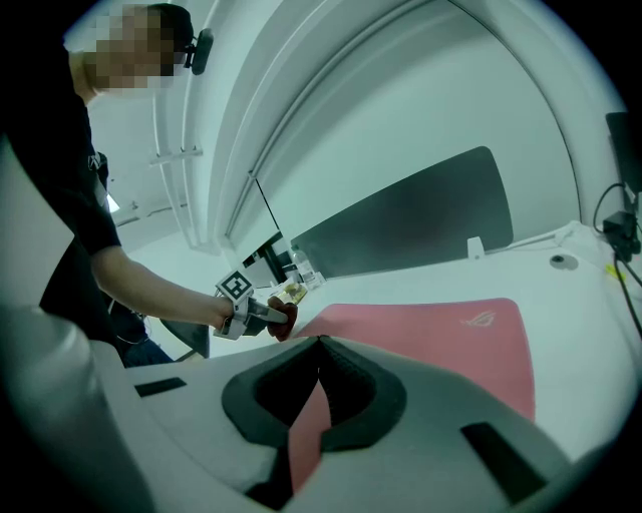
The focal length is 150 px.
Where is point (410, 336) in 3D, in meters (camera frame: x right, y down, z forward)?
(0.148, 0.127, 0.213)

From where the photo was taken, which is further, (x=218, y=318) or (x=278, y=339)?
(x=278, y=339)

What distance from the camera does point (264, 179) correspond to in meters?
1.146

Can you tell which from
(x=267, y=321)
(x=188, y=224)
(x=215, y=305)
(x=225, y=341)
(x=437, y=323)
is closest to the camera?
(x=437, y=323)

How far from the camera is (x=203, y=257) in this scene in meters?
2.652

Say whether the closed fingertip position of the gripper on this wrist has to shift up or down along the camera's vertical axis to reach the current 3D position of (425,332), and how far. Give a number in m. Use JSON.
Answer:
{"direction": "down", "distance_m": 0.065}

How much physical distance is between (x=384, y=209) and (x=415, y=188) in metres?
0.102

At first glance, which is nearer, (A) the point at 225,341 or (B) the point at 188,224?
(A) the point at 225,341

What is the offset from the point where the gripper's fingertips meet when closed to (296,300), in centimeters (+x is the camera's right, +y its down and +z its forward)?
(-9.2, 11.4, 49.5)

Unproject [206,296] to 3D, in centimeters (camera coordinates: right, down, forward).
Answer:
(-25.3, 8.2, 28.5)

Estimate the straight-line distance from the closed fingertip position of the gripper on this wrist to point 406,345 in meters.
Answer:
0.189

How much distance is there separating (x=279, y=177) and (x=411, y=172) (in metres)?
0.882

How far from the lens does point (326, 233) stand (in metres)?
0.579

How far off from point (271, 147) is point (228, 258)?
2.133 meters

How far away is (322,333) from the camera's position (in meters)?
0.340

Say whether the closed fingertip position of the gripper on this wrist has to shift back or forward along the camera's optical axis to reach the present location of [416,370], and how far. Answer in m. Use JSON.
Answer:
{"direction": "back", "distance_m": 0.049}

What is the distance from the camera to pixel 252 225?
1642 mm

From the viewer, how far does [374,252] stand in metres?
0.483

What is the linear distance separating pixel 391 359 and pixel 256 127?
4.050ft

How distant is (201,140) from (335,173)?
1172 millimetres

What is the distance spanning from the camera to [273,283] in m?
1.156

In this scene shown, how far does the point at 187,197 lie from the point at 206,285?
1.966 metres

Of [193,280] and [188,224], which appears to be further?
[193,280]

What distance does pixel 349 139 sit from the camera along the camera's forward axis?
23.55 inches

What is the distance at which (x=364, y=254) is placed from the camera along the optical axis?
0.512 m

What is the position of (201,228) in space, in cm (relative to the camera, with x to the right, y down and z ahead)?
(-209.0, -53.0, 223.3)

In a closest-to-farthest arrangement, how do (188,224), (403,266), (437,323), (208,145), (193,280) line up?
1. (437,323)
2. (403,266)
3. (208,145)
4. (188,224)
5. (193,280)
